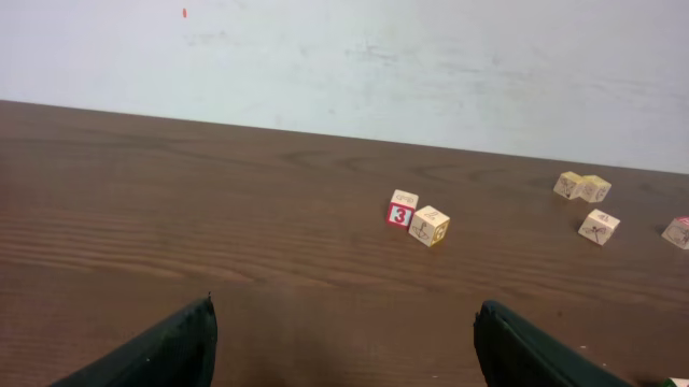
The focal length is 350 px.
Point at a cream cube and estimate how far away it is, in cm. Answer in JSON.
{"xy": [596, 187], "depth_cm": 50.8}
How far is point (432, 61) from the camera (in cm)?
54.6
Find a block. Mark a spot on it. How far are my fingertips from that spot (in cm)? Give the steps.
Where the fingertips would meet: pixel (343, 317), depth ≈ 9.5 cm
Block: pixel (429, 220), depth ≈ 37.7 cm
Forward = object depth - fingertip depth = 37.7 - 9.5 = 28.2 cm
Right of the fingertips ≈ 8.9 cm
Down from the fingertips ≈ -0.5 cm
Total distance = √(forward² + right² + down²) = √(28.2² + 8.9² + (-0.5)²) = 29.6 cm
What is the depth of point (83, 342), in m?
0.246
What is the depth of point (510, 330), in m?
0.076
